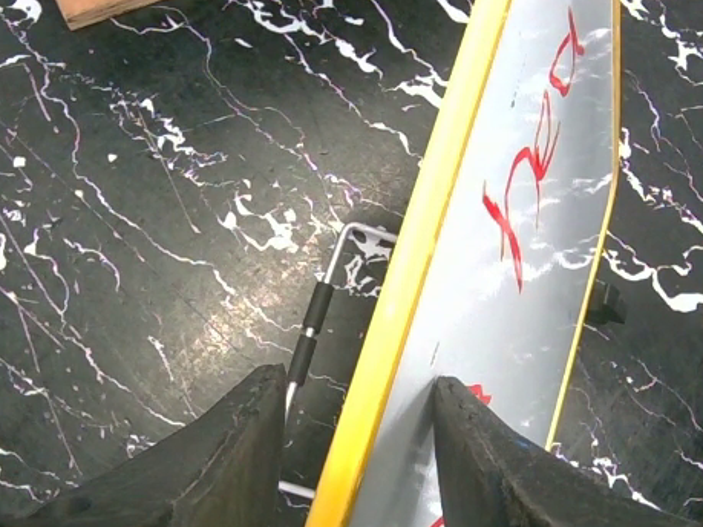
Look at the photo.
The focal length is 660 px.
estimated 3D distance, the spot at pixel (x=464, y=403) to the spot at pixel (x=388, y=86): 31.8 centimetres.
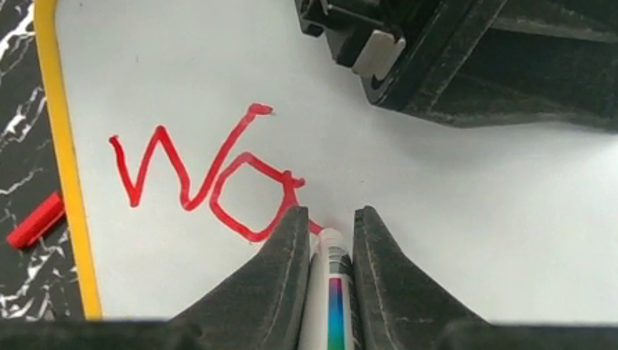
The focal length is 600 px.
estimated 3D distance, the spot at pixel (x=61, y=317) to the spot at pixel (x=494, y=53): 33.2 centimetres.
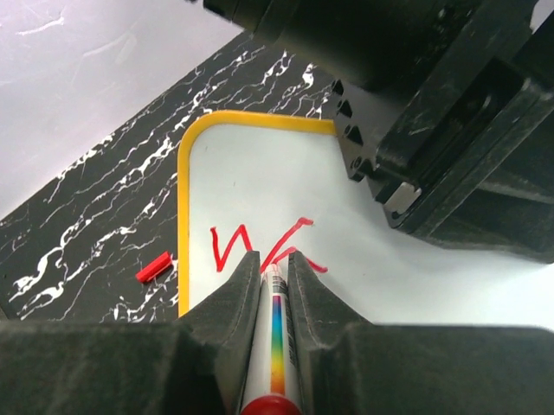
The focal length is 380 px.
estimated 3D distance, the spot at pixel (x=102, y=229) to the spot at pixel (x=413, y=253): 39.9 centimetres.
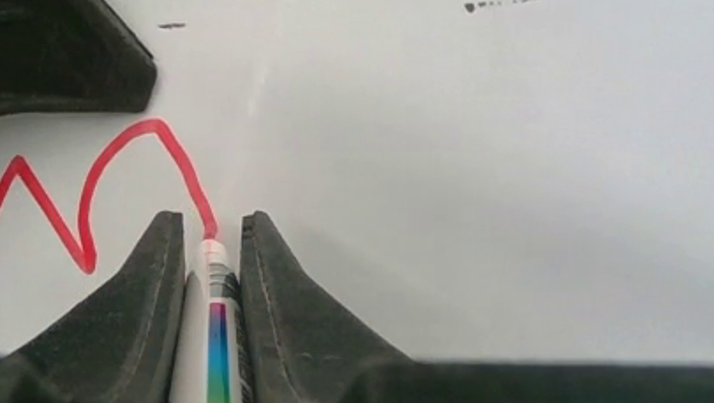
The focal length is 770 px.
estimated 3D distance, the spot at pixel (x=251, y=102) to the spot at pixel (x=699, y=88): 9.2 centimetres.
